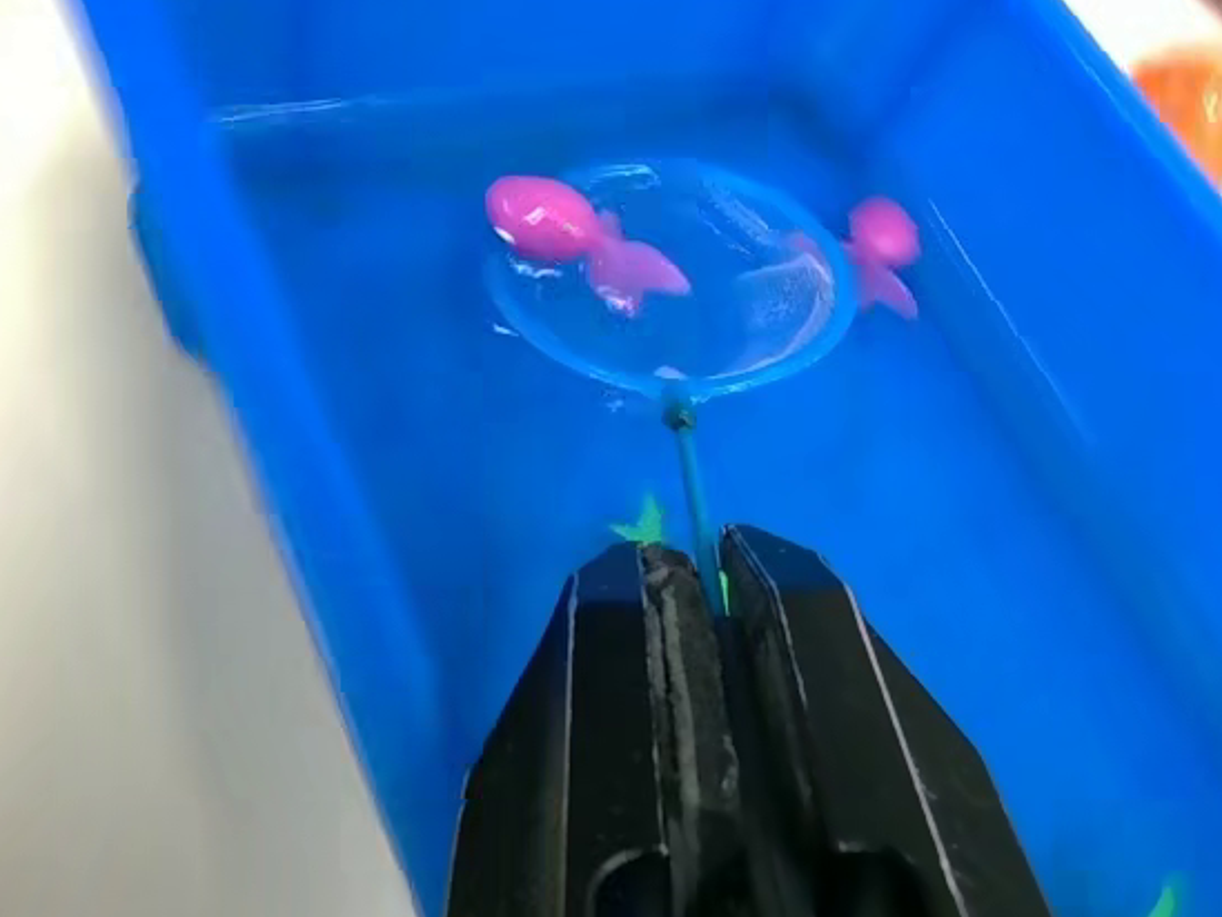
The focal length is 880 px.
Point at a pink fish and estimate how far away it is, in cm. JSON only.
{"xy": [541, 221], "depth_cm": 17.6}
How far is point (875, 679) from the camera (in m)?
0.066
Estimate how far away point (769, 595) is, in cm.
7.3
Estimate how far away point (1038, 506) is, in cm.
21.3
